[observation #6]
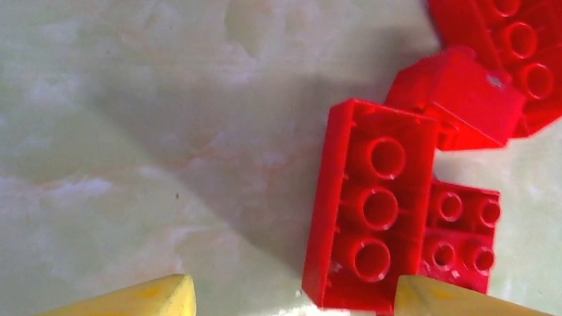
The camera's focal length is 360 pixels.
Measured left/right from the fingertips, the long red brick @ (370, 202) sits 1.0 inches right.
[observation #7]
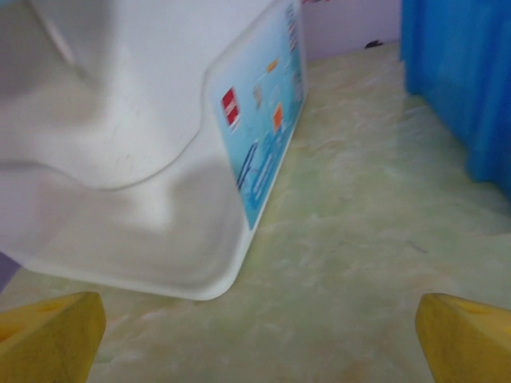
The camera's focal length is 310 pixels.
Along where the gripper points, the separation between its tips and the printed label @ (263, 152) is 5.3 inches.
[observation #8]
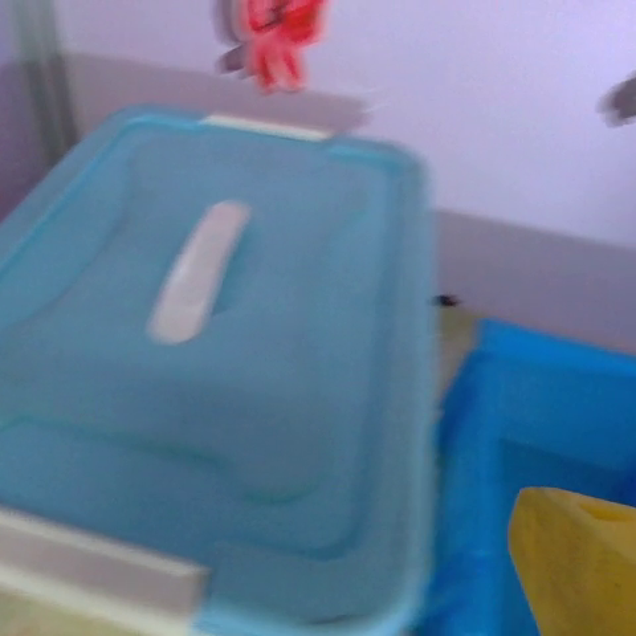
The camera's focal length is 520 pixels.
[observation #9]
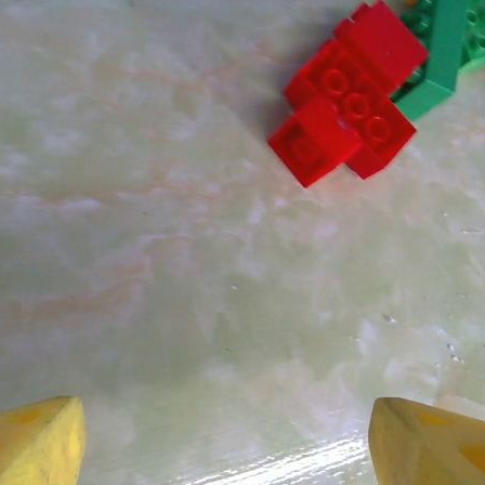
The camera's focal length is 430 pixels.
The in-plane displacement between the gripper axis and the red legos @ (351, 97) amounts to 2.4 inches right and 1.6 inches up.
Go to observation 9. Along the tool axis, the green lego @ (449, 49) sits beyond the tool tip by 7.2 inches.
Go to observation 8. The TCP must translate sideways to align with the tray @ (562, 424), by 9.1 inches right.
